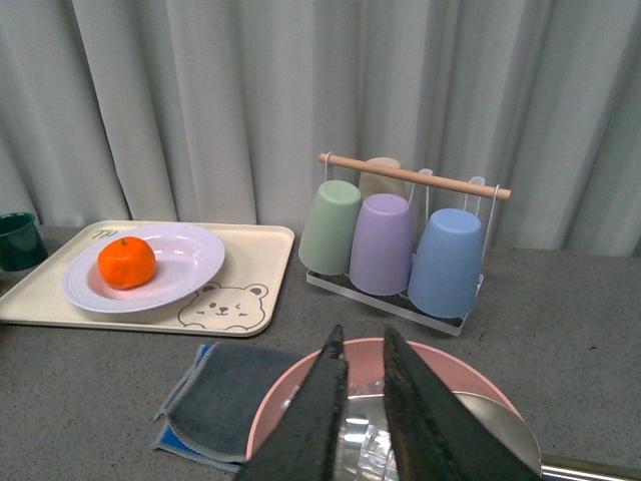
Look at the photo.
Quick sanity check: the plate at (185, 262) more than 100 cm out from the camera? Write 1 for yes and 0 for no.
0
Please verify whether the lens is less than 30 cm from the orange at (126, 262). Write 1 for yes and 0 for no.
0
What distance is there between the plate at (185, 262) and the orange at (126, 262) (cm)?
About 10.1 cm.
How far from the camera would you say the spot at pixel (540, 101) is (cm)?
About 60.2 cm.
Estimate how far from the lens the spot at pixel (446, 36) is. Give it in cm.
About 56.0 cm.
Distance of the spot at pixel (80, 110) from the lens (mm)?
About 628 mm.
